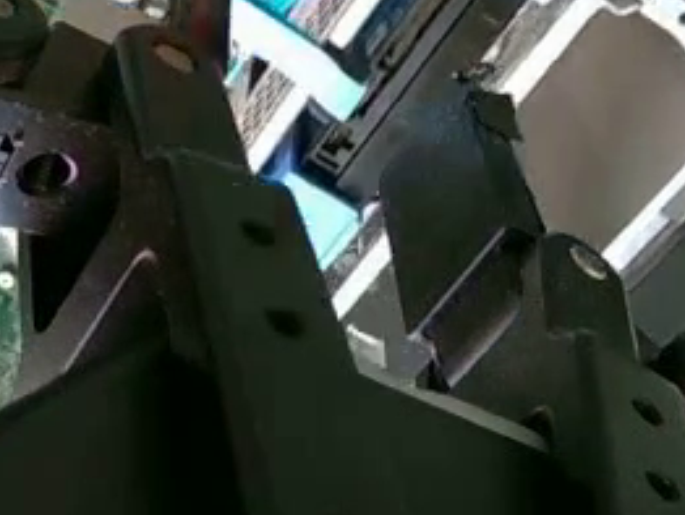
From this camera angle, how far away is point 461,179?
0.463 ft

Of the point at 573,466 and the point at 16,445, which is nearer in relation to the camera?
the point at 16,445

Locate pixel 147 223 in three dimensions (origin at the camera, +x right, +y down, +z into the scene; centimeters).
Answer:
(-1.7, -0.3, 9.2)

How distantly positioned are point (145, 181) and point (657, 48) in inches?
9.46

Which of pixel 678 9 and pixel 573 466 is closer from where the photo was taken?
pixel 573 466

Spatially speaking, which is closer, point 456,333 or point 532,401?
point 532,401

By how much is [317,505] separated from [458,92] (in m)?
0.095

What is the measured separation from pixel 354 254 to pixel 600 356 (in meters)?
0.161

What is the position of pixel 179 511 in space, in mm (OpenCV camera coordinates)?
(-11, 17, 71)

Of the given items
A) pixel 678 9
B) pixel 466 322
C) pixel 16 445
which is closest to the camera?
pixel 16 445

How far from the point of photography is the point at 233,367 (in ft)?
0.245

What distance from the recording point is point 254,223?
0.089 m

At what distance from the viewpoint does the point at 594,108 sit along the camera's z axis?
0.319m

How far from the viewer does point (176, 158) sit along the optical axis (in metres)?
0.092

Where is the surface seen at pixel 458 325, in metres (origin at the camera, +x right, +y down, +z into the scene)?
(0.014, 0.008, 0.128)

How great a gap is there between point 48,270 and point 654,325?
0.172 metres

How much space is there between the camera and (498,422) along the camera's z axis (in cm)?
9.8

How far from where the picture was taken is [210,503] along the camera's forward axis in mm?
71

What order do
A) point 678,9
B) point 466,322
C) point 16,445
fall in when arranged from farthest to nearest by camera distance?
1. point 678,9
2. point 466,322
3. point 16,445

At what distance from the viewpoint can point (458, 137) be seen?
0.478 ft

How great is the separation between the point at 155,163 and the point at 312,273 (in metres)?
0.018

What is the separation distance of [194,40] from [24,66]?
1.02 inches

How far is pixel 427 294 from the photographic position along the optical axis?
0.446 ft
